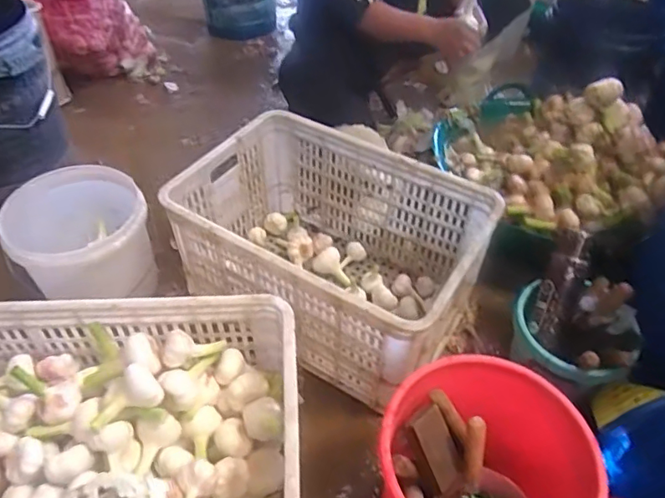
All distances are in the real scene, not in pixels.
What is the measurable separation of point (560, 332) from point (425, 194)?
0.358 metres

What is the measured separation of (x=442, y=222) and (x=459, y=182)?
0.099 metres

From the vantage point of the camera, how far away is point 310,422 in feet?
3.096

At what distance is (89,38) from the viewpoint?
1586 millimetres

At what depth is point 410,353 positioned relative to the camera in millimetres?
843

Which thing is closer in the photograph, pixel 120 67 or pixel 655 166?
pixel 655 166

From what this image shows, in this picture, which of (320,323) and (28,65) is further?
(28,65)

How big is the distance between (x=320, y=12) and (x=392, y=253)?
59.1 cm

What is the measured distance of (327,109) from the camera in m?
1.504

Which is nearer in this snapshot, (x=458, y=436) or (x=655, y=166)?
(x=458, y=436)

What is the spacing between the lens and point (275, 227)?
1.228 meters

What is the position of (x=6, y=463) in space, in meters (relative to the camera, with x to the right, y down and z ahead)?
(-0.450, 0.296, 0.725)

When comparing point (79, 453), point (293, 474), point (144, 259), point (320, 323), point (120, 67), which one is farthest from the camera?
point (120, 67)

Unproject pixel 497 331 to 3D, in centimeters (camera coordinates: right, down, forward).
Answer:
(34.7, 17.4, 111.0)

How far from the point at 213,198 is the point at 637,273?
2.800 feet

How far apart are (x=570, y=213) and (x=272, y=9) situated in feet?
4.611

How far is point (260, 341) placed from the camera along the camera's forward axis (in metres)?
0.833

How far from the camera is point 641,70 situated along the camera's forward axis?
1353 millimetres

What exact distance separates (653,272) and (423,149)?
646mm

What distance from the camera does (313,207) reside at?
1243 mm

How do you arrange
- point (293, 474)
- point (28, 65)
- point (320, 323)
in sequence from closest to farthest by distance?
point (293, 474) → point (320, 323) → point (28, 65)

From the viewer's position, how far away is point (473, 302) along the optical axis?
1.116 meters

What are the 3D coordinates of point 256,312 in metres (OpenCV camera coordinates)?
(-0.113, 0.095, 0.779)
